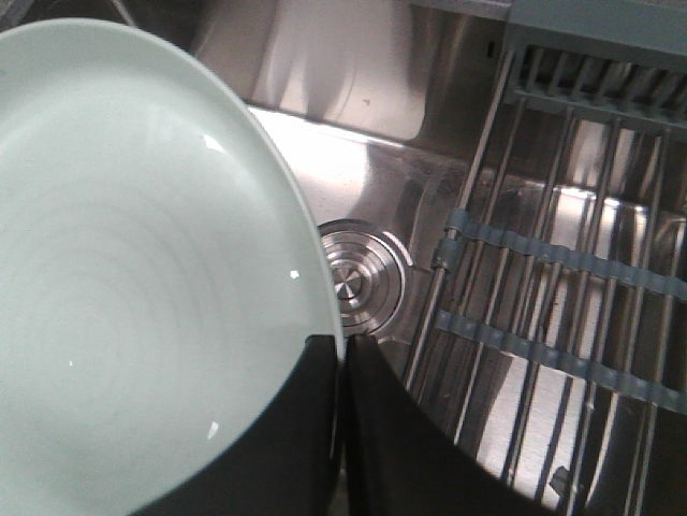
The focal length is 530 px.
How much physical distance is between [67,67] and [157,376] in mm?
96

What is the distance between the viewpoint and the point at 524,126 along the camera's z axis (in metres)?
0.46

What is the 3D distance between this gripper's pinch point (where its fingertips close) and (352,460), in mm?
28

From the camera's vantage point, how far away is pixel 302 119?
0.60 meters

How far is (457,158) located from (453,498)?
0.51 metres

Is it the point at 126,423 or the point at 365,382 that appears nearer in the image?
the point at 365,382

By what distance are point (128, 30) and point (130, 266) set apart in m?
0.07

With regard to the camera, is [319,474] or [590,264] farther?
[590,264]

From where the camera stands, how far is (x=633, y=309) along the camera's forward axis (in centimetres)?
33.7

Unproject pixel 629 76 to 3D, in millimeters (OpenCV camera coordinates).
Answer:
(195, -111, 367)

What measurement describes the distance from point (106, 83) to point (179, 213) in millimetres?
46

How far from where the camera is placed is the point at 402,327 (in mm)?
504

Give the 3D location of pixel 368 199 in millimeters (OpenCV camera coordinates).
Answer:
(26, -42, 557)

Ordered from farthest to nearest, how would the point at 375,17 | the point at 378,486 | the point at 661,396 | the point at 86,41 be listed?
1. the point at 375,17
2. the point at 661,396
3. the point at 86,41
4. the point at 378,486

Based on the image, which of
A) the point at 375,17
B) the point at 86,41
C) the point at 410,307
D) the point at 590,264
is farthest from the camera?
the point at 410,307

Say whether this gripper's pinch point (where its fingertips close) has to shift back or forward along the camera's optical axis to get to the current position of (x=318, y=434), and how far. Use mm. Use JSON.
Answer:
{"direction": "back", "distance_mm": 43}

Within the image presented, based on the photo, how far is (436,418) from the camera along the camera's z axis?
1.285 ft

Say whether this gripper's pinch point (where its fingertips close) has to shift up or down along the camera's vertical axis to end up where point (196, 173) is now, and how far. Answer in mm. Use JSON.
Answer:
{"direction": "up", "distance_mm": 49}

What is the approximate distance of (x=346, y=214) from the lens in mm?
555

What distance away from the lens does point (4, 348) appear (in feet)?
0.55

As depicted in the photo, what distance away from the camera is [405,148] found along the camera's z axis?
568mm

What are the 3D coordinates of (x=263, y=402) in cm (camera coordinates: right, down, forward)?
(-2.2, 4.4, 14.3)

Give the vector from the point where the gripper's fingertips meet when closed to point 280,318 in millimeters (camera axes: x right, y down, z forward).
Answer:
(-17, -9, 24)

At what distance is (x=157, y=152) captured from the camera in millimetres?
157

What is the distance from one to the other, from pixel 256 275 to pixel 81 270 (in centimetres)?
5.8

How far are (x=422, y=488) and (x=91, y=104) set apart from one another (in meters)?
0.15

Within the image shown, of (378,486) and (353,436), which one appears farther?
(353,436)
